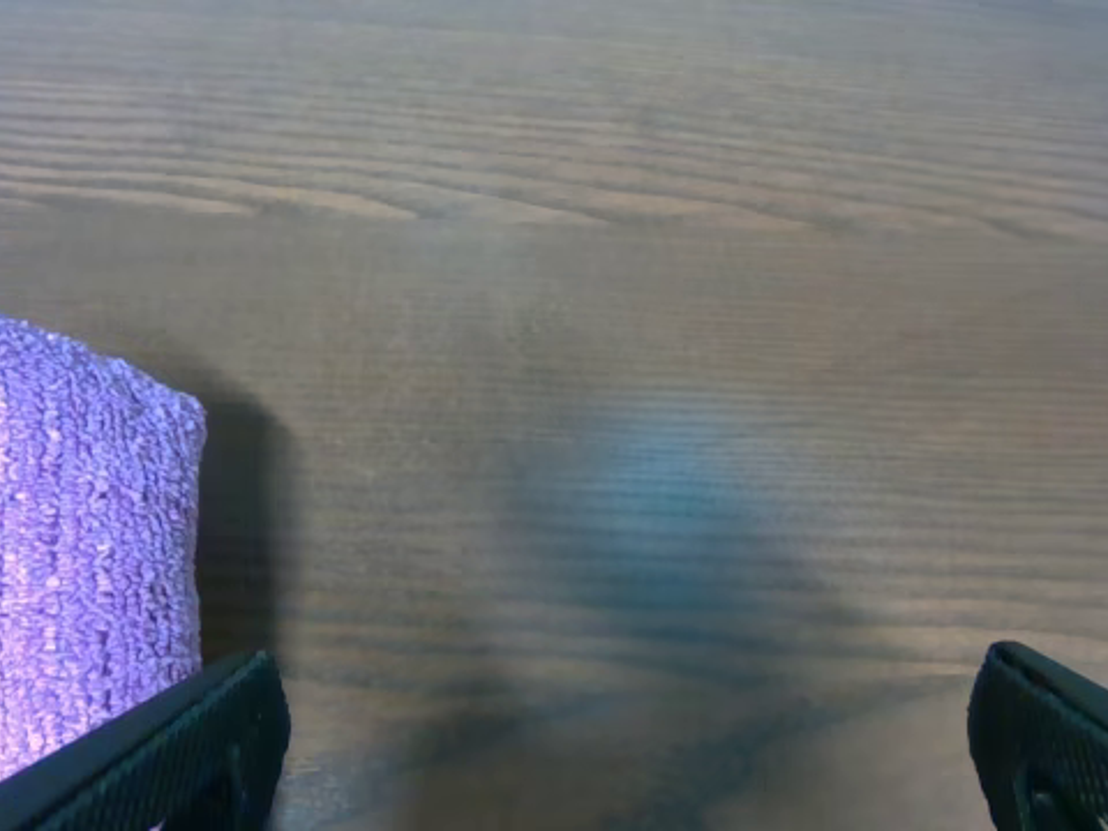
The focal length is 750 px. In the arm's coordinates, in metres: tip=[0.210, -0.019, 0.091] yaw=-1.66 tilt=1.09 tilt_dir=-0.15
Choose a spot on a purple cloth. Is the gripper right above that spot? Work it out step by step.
Purple cloth: pixel (38, 442)
Spot straight below the gripper: (562, 809)
Error right in the picture ~ -0.105 m
Error up in the picture ~ 0.049 m
Picture right, in the arm's axes = (cos(yaw), sin(yaw)) = (cos(-1.66), sin(-1.66)) = (-0.089, -0.996)
Picture up, in the arm's axes = (-sin(yaw), cos(yaw)) = (0.996, -0.089)
Move = error right * picture right + error up * picture up = -0.105 * (-0.089, -0.996) + 0.049 * (0.996, -0.089) = (0.058, 0.100) m
Goal = tip + move = (0.210, -0.019) + (0.058, 0.100) = (0.268, 0.081) m
Distance to move = sqrt(0.058**2 + 0.100**2) = 0.116 m
Lined up (within 0.02 m)? 0.116 >= 0.02, so no
